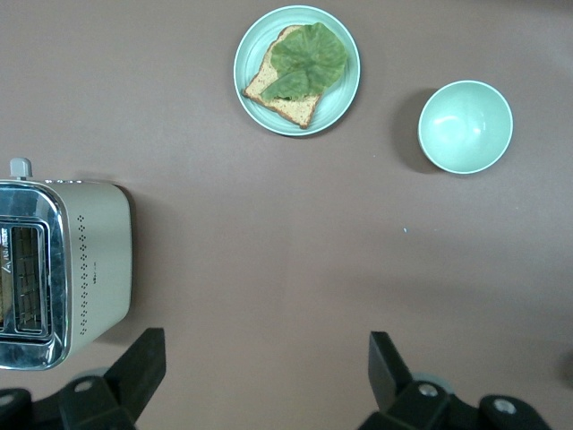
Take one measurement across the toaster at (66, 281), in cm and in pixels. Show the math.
Physical span ≈ 24.2 cm
Edge pixels: (66, 180), (66, 357)
Span in the image = 357 − 180 = 177 px
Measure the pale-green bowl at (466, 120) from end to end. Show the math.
Physical span ≈ 13.3 cm
Edge pixels: (418, 127), (512, 127)
Span in the image = 512 − 418 = 94 px
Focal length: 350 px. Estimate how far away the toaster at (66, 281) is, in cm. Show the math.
Depth = focal length × physical span / span in the image = 350 × 24.2 / 177 = 47.9 cm
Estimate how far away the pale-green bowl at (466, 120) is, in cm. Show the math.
Depth = focal length × physical span / span in the image = 350 × 13.3 / 94 = 49.5 cm
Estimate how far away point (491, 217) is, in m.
0.565
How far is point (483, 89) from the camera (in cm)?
50.2
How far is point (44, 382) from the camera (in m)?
0.643
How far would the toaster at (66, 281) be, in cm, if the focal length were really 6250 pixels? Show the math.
Depth = focal length × physical span / span in the image = 6250 × 24.2 / 177 = 854.5 cm
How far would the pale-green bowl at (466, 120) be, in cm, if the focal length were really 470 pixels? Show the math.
Depth = focal length × physical span / span in the image = 470 × 13.3 / 94 = 66.5 cm
